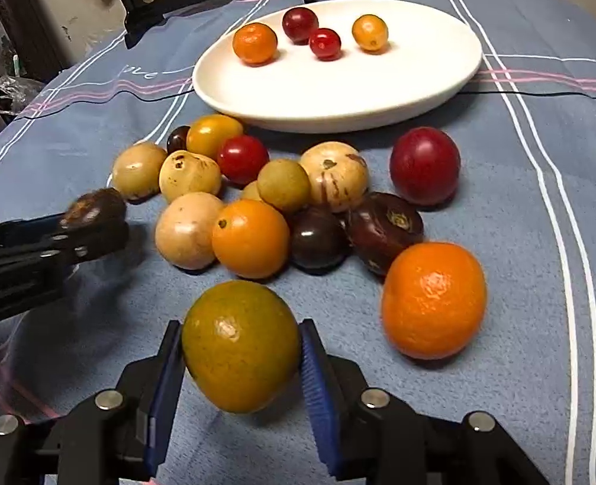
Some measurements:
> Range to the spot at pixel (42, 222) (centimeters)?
roughly 18.1 cm
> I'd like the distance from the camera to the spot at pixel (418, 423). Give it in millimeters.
roughly 70 mm
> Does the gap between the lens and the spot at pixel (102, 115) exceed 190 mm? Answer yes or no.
yes
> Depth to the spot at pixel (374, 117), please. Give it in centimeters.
roughly 20.9 cm
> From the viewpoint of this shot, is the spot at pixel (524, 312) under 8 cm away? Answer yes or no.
no
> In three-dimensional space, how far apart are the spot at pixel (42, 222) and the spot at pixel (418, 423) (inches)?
roughly 8.6 in
